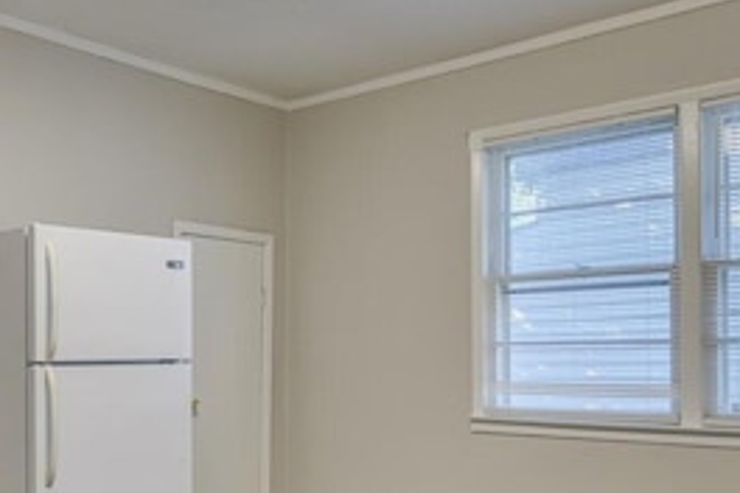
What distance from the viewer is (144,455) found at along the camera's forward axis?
3378 millimetres

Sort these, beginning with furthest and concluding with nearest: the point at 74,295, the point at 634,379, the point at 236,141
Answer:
the point at 236,141 → the point at 634,379 → the point at 74,295

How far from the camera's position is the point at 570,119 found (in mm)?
4317

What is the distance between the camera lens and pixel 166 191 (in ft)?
15.1

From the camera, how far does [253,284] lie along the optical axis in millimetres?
5073

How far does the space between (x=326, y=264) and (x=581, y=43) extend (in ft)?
5.71

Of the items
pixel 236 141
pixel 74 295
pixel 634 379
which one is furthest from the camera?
pixel 236 141

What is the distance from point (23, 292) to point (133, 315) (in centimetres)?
44

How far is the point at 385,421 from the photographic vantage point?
15.7 ft

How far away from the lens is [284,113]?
5413 millimetres

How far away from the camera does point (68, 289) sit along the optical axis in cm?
317

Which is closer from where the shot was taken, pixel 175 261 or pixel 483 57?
pixel 175 261

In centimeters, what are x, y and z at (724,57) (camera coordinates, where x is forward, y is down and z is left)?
(395, -74, -140)

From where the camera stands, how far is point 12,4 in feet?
12.4

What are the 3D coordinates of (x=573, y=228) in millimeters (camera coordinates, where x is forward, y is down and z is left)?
(4334, -67, -909)

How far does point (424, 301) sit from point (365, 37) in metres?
1.33

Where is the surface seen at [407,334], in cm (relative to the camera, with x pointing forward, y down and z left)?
(475, 47, -18)

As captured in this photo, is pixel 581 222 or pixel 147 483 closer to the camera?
pixel 147 483

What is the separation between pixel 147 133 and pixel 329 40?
101cm

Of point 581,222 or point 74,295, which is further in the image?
point 581,222

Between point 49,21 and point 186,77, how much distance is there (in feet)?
2.97

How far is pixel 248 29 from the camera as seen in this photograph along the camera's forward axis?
4.18 metres

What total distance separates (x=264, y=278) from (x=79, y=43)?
1638mm
